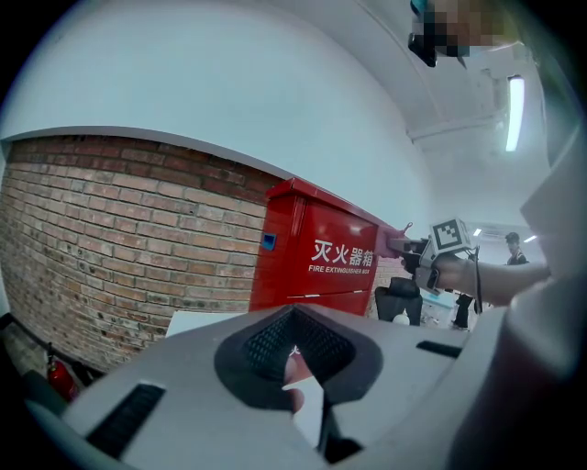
Identify the one closer to the camera: the surface at (333, 181) or the surface at (315, 303). Checking the surface at (333, 181) against the surface at (315, 303), the one with less depth is the surface at (315, 303).
Is the surface at (420, 252) in excess of 60 centimetres from the lens? no
Please identify which of the surface at (205, 295) and the surface at (187, 324) is nearest the camera. Of the surface at (205, 295) and the surface at (187, 324), the lower depth value goes to the surface at (187, 324).
